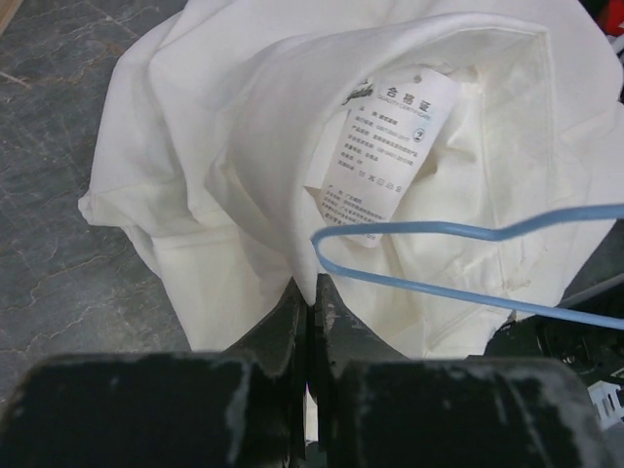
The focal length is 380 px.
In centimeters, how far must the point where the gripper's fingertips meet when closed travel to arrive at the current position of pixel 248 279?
11.4

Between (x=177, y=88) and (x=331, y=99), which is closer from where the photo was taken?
(x=331, y=99)

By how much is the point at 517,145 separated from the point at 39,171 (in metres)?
0.306

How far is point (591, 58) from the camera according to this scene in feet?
0.842

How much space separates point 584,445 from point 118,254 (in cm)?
28.9

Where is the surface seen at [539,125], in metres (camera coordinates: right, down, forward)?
(0.114, -0.056, 0.195)

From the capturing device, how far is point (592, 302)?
36.9cm

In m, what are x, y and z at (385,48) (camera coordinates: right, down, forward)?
(0.021, -0.058, 0.119)

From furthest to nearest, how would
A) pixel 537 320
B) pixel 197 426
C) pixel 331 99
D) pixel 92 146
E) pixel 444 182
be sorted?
1. pixel 537 320
2. pixel 92 146
3. pixel 444 182
4. pixel 331 99
5. pixel 197 426

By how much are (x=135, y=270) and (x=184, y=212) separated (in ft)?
0.193

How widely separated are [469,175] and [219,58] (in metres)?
0.187

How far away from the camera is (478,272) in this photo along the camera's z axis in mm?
204

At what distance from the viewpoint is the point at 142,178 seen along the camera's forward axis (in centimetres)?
25.6

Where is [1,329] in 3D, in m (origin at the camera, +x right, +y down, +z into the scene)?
(-0.207, 0.063, 0.246)

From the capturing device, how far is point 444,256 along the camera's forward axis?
20.4 cm

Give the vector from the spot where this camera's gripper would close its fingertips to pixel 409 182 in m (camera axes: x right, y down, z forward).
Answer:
(0.049, -0.045, 0.044)

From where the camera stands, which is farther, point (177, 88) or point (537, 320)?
point (537, 320)

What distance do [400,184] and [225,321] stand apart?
0.145 m

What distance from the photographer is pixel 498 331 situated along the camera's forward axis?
1.117 feet

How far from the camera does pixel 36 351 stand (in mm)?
250

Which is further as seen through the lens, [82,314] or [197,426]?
[82,314]

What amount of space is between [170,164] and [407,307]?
181mm

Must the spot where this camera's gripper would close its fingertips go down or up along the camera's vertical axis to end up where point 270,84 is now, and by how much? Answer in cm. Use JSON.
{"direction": "up", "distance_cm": 8.4}

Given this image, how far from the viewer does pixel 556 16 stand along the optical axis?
257 millimetres

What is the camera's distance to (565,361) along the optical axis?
34.6 centimetres

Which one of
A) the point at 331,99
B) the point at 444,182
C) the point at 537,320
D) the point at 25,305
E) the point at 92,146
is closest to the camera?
the point at 331,99

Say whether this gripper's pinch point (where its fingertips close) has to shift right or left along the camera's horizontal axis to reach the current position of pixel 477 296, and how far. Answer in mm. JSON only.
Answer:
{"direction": "right", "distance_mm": 88}
